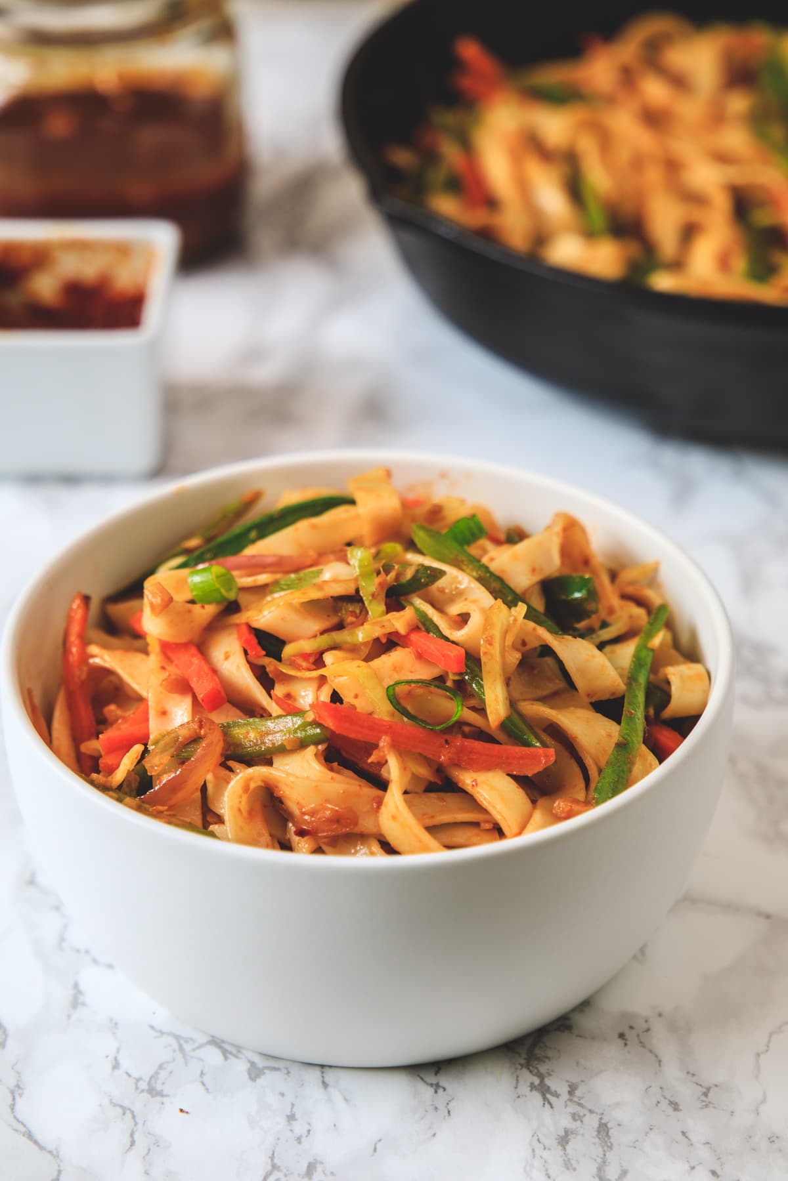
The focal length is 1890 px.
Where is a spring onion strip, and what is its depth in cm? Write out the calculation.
Location: (415, 716)
Edge pixels: (387, 693), (461, 711)
Size in pixels = sqrt((461 - 387)^2 + (711 - 693)^2) = 76 px
Real size: about 1.5 cm
Depth = focal length * real size / size in pixels = 1890 * 1.5 / 76 = 37.3 cm
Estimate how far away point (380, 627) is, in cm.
37.4
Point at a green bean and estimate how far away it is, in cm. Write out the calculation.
Location: (630, 714)
Edge pixels: (604, 802), (663, 603)
Size in pixels = sqrt((663 - 604)^2 + (802 - 603)^2) = 208 px
Real size: about 4.0 cm
Depth = focal length * real size / size in pixels = 1890 * 4.0 / 208 = 36.3 cm
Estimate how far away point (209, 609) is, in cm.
38.7
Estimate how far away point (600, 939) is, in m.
0.347
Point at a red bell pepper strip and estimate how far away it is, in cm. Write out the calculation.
Location: (435, 742)
Edge pixels: (312, 711), (548, 766)
Size in pixels = sqrt((548 - 312)^2 + (766 - 711)^2) = 242 px
Real size: about 4.6 cm
Depth = focal length * real size / size in pixels = 1890 * 4.6 / 242 = 35.9 cm
